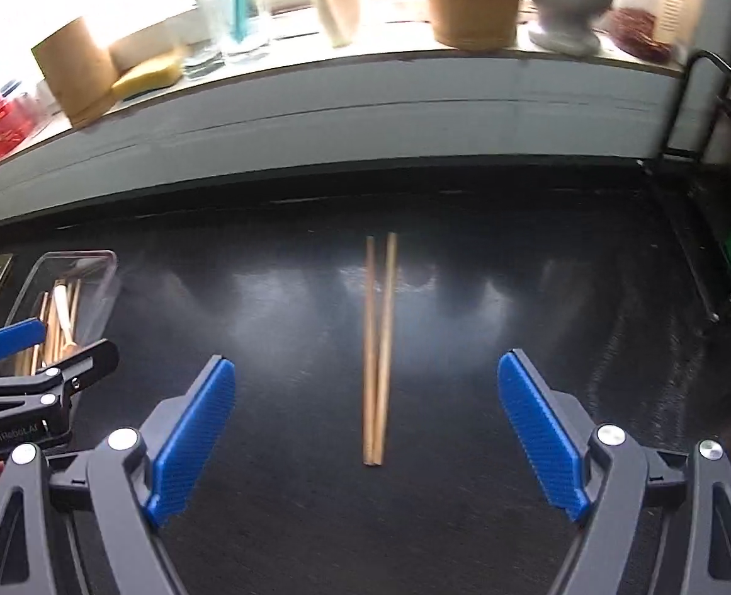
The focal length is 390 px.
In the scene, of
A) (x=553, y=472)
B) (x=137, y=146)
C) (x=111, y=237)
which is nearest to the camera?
(x=553, y=472)

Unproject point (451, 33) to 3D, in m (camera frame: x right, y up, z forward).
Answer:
(0.083, 0.248, 0.298)

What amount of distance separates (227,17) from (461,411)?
1.507ft

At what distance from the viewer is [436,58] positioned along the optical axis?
31.9cm

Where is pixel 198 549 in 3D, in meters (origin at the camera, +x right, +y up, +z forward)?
(-0.146, -0.226, 0.265)

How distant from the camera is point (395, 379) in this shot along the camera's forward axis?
0.334 m

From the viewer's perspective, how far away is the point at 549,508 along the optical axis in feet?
0.827

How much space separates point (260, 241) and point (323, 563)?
348 mm

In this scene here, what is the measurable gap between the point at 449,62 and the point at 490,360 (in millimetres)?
285

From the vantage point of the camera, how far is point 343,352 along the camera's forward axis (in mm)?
354

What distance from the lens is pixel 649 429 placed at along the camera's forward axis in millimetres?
264

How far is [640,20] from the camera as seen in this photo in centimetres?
25.2

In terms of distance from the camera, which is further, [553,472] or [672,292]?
[672,292]

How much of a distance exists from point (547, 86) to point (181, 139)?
0.431 m

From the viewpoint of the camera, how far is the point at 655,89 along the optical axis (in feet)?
0.970

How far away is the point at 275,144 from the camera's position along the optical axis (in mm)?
419

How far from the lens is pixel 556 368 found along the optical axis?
0.314 meters

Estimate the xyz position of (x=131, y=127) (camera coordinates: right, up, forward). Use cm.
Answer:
(-30.2, 20.8, 39.2)

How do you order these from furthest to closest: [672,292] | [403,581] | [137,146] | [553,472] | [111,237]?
[111,237] > [137,146] > [672,292] > [403,581] > [553,472]

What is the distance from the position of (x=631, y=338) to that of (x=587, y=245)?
119 millimetres

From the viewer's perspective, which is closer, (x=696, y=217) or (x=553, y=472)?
(x=553, y=472)

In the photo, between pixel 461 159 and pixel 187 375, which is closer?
pixel 187 375

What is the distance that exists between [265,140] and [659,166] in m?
0.488
